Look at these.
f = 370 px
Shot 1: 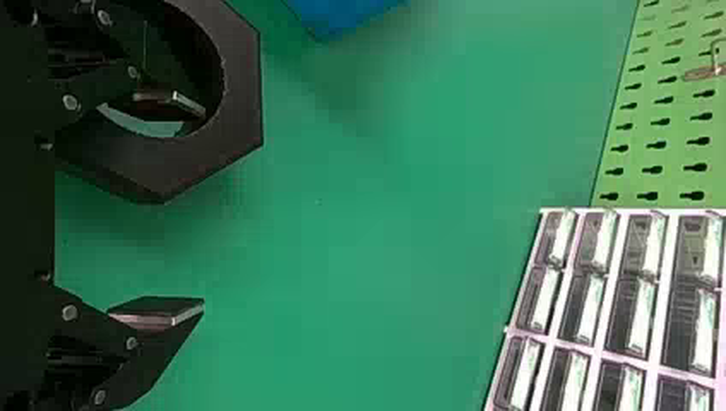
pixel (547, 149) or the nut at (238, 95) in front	The nut at (238, 95)
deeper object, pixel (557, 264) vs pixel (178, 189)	Pixel (557, 264)
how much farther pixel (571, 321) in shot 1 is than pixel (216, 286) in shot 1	0.179 m
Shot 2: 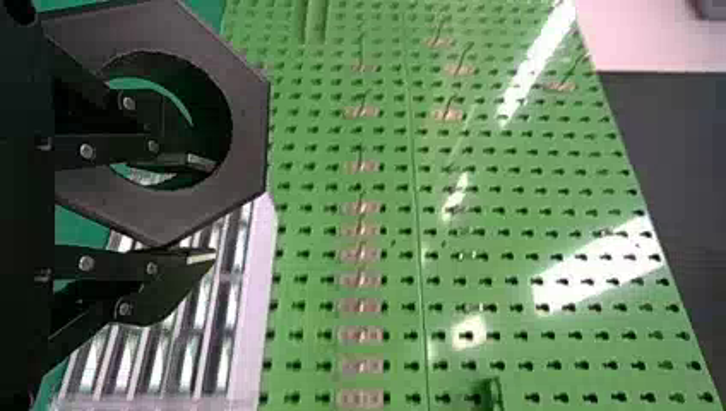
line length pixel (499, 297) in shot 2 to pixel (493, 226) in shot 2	0.143 m
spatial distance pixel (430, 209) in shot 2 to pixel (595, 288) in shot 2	0.345 m
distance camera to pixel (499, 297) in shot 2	0.686 m
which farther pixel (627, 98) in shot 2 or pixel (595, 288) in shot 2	Pixel (627, 98) in shot 2
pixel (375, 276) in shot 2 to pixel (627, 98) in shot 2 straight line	0.847 m
